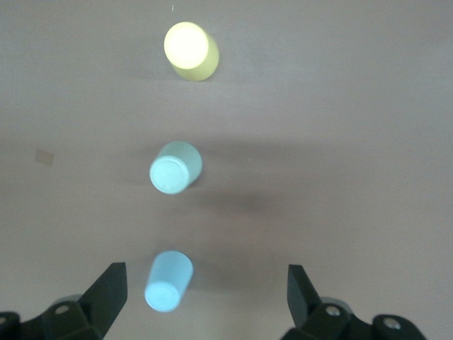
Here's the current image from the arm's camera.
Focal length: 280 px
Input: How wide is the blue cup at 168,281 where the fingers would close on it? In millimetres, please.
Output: approximately 68 mm
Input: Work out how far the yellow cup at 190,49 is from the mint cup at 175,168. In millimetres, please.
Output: approximately 156 mm
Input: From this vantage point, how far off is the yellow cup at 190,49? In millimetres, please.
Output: approximately 345 mm
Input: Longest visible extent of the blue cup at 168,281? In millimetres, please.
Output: approximately 103 mm
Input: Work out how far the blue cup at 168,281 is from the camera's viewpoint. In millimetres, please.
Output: approximately 438 mm
